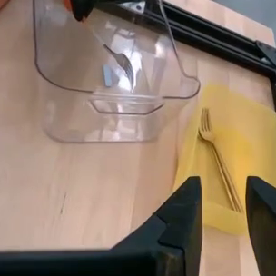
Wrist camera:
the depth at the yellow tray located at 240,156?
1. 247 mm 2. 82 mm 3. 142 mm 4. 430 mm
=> 4
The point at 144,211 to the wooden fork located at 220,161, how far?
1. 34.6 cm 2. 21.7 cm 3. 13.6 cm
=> 3
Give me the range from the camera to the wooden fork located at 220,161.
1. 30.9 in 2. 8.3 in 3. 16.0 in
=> 3
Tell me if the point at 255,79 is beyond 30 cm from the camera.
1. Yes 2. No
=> 1
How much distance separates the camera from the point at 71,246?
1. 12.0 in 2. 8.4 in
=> 1
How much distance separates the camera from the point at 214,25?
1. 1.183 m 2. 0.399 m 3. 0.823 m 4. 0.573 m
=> 4
